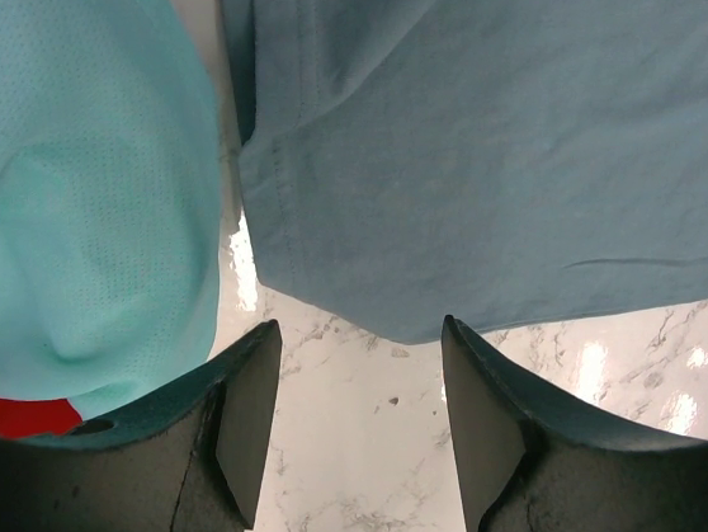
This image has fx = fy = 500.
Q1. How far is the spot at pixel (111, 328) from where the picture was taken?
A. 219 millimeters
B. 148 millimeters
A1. B

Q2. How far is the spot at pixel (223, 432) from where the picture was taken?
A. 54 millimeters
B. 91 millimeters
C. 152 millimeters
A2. B

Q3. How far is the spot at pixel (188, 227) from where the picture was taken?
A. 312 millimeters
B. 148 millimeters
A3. B

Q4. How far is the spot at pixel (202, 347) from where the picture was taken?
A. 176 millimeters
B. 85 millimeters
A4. A

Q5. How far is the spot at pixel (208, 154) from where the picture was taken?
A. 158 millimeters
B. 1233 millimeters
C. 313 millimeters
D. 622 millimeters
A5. A

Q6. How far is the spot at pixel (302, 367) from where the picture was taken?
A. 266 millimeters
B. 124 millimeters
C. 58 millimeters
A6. A

